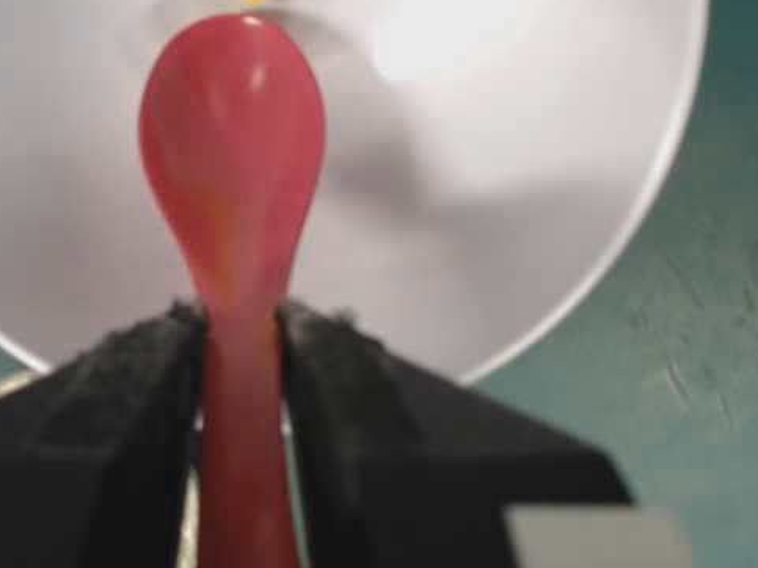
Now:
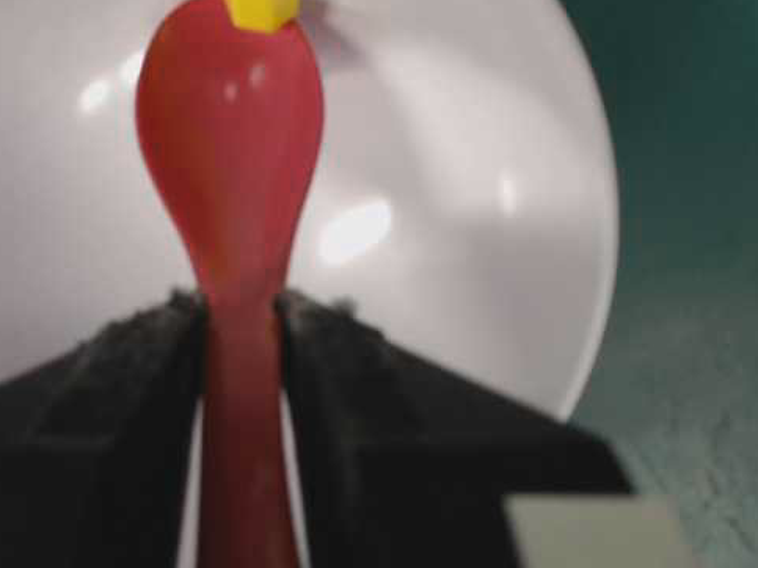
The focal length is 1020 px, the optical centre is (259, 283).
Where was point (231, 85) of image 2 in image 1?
moved
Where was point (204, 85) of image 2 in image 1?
moved
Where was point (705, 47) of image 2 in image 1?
out of view
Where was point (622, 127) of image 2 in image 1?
out of view
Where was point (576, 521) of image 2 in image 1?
on the gripper
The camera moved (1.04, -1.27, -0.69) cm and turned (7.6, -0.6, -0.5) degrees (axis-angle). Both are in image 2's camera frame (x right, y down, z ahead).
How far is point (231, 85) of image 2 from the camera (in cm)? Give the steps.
In image 1: it moved, so can't triangulate
Estimated depth ≈ 18.7 cm
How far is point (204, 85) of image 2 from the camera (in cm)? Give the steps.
In image 1: it moved, so can't triangulate
Estimated depth ≈ 18.7 cm
